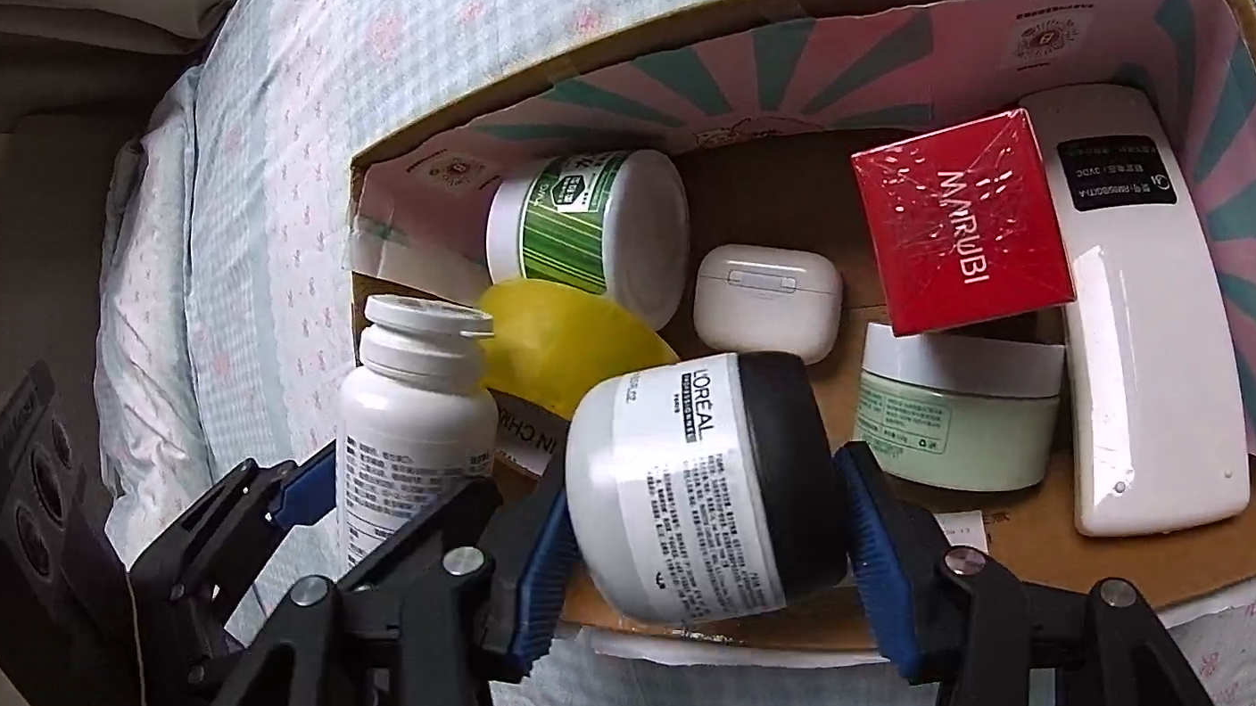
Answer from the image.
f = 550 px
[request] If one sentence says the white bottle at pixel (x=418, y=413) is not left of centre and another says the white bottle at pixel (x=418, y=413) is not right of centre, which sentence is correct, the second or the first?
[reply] The second
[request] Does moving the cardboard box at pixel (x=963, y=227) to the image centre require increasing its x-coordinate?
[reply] No
